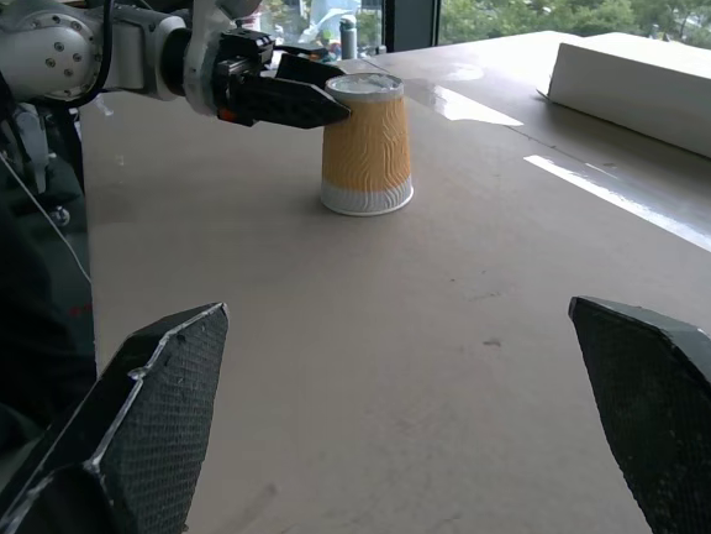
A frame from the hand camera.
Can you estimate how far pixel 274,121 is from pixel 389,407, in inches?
8.3 inches

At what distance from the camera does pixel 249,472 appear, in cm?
19.5 centimetres

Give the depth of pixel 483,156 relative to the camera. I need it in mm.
427 millimetres

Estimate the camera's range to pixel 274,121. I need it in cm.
33.2 centimetres

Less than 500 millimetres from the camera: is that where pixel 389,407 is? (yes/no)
Yes

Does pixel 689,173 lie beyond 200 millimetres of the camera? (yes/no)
Yes

